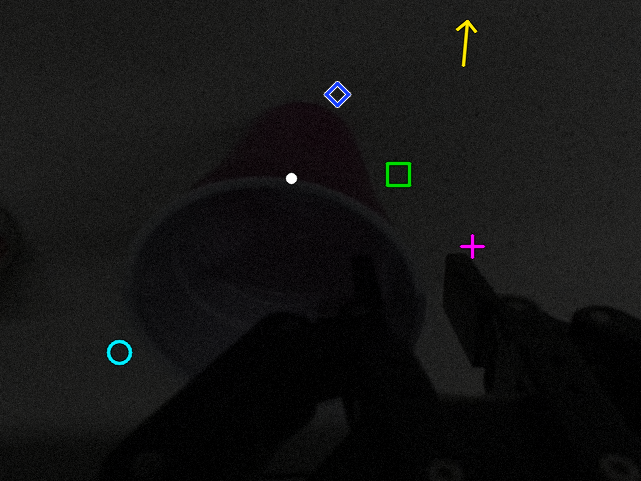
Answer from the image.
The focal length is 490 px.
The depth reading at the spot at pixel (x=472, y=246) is 11 in.
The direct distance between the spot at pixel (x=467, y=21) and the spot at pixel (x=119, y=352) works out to 11 in.
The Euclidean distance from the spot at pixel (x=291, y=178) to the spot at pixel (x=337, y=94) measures 5 in.
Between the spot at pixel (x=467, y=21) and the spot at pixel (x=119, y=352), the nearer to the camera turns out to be the spot at pixel (x=467, y=21).
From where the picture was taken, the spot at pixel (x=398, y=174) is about 10 in away.
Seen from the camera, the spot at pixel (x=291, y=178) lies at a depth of 5 in.
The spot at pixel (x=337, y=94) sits 9 in from the camera.
